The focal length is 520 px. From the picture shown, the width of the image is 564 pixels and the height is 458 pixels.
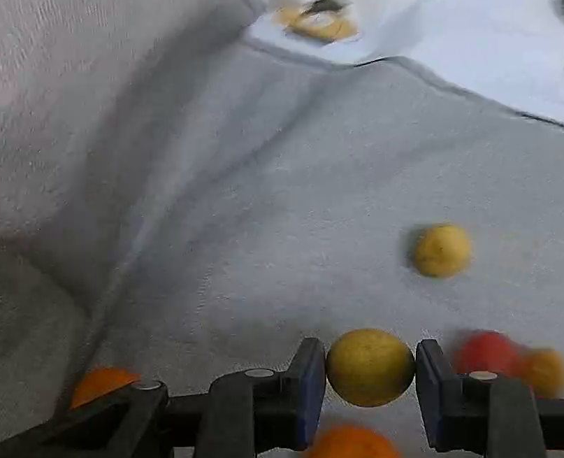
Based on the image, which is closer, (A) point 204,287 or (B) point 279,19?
(A) point 204,287

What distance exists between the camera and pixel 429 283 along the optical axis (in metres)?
0.258

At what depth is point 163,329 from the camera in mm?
244

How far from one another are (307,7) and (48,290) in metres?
0.290

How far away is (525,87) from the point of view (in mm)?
338

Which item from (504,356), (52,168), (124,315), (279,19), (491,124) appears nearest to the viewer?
(52,168)

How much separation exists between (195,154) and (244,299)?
9.7 centimetres

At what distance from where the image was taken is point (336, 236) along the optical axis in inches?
10.55

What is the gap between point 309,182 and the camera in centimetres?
28.3

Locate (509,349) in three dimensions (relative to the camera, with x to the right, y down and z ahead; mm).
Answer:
(103, 57, 219)

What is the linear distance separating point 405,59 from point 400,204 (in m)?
0.112

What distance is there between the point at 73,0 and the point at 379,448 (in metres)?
0.203

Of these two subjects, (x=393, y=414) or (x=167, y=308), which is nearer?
(x=393, y=414)

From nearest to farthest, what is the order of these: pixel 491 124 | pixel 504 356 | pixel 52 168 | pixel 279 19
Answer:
pixel 52 168 < pixel 504 356 < pixel 491 124 < pixel 279 19

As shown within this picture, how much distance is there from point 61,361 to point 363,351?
146mm

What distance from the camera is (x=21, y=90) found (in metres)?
0.147

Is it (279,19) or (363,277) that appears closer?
(363,277)

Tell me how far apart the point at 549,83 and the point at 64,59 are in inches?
13.10

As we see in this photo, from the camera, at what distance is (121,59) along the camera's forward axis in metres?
0.184

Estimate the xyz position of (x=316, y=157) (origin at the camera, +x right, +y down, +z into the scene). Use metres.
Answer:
(0.019, -0.040, 0.291)

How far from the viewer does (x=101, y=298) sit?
0.254m

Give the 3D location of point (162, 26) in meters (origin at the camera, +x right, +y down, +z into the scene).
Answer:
(-0.052, -0.083, 0.203)

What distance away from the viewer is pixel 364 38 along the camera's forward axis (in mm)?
353
